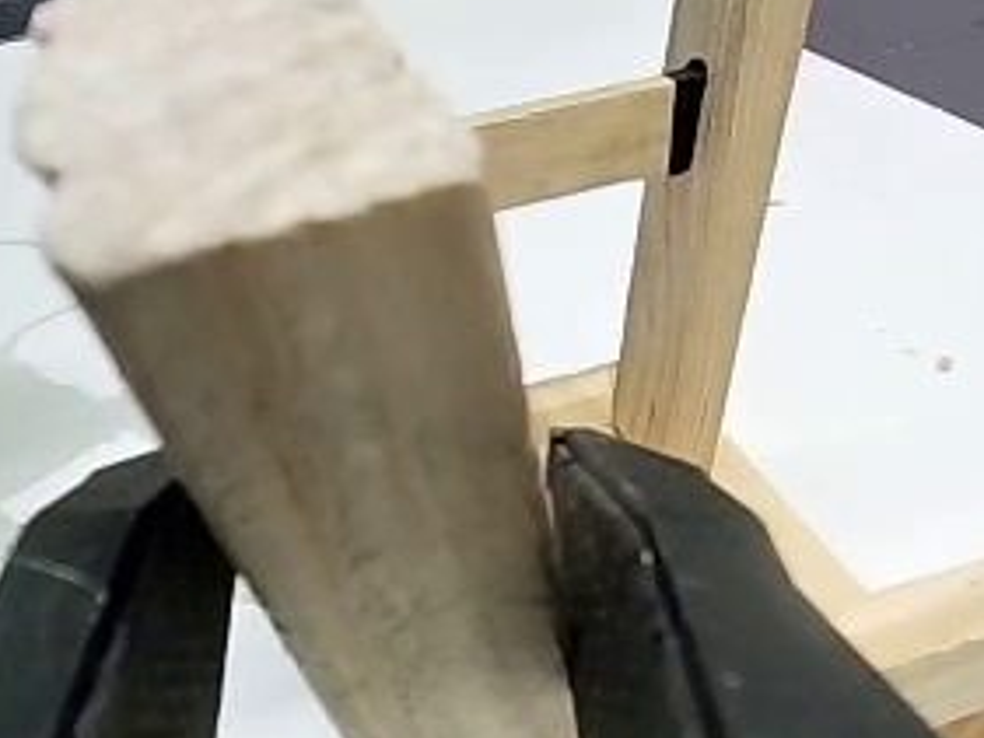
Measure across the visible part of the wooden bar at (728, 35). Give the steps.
Actual size ≈ 2.7 cm
Edge pixels: (672, 25), (799, 49)
Size in the image = √((799 − 672)² + (49 − 25)²) = 129 px
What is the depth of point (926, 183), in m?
0.496
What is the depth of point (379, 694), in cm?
9.2
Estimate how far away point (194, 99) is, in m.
0.073
